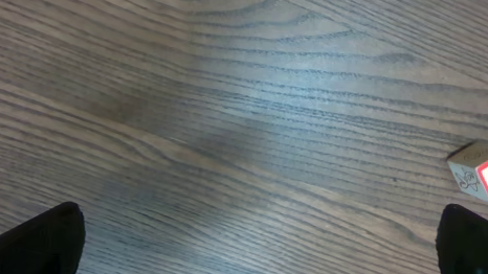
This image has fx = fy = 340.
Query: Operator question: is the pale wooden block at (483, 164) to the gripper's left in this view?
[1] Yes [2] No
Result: 2
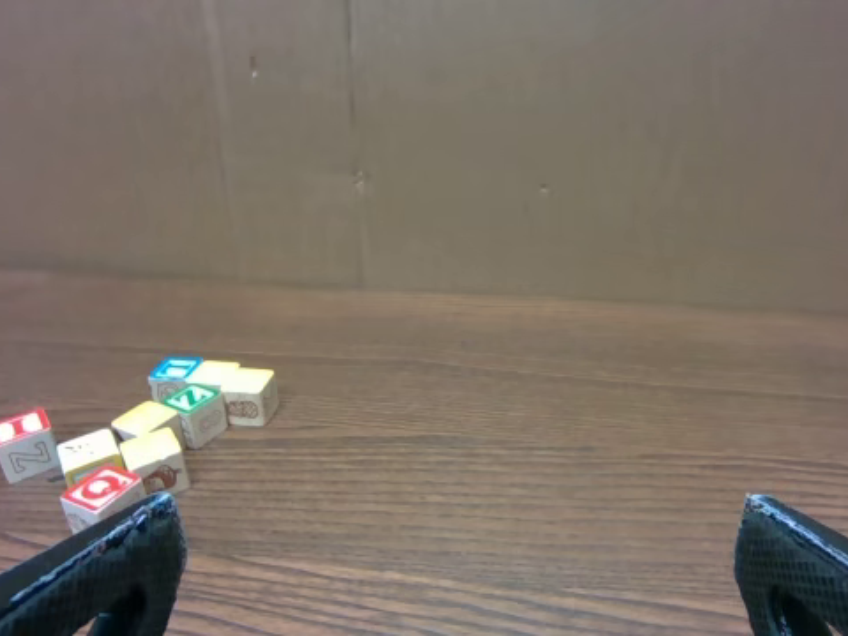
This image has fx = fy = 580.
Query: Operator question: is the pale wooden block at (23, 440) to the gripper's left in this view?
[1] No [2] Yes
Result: 2
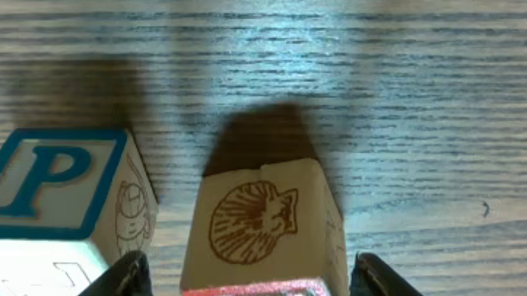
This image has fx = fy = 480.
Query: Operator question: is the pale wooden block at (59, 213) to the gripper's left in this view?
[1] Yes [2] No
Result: 1
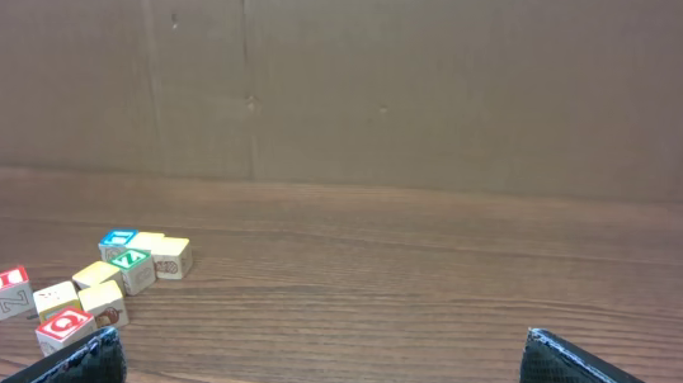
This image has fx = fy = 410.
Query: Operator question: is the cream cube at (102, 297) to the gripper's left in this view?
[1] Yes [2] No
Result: 1
